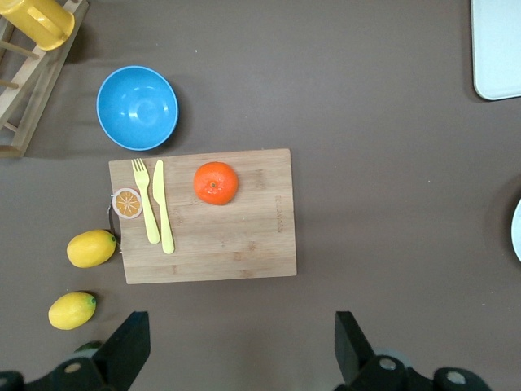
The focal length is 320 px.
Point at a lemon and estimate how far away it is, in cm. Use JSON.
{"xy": [75, 307], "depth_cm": 58.1}
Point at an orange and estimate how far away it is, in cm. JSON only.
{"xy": [216, 181], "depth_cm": 51.4}
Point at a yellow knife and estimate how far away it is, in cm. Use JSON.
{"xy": [158, 185], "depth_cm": 57.1}
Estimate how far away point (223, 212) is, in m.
0.580
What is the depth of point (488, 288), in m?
0.603
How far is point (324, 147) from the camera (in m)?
0.570
